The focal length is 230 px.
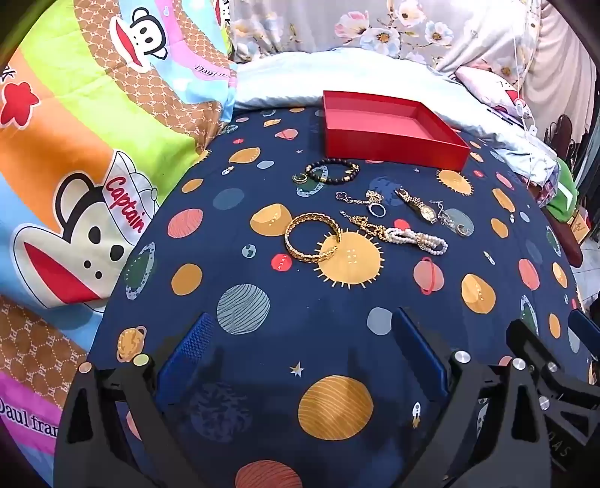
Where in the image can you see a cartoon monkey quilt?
(75, 169)

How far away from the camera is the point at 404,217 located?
248mm

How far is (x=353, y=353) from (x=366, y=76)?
83.3cm

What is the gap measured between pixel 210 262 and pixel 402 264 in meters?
0.188

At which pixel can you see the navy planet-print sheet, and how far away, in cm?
(300, 300), 19.0 cm

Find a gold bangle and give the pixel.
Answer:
(311, 242)

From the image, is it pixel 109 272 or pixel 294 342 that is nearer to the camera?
pixel 294 342

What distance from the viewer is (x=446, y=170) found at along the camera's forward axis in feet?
1.025

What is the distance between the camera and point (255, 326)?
0.576 ft

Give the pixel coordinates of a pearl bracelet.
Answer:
(416, 238)

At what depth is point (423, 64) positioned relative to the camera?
853 mm

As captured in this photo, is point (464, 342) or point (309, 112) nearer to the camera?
point (464, 342)

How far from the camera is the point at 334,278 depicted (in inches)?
7.95

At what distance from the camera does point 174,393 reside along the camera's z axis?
0.063 metres

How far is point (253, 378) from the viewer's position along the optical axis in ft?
0.488

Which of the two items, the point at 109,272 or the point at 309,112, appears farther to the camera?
the point at 309,112

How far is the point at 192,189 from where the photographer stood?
292 millimetres

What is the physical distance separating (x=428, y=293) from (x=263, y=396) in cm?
16.7

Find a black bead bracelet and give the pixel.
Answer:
[332, 171]

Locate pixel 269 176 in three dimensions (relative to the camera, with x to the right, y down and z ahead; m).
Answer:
(-0.042, -0.090, 0.300)

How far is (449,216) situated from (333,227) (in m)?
0.155

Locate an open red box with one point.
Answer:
(390, 129)

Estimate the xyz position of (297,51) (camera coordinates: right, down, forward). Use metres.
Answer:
(-0.016, -1.026, 0.915)
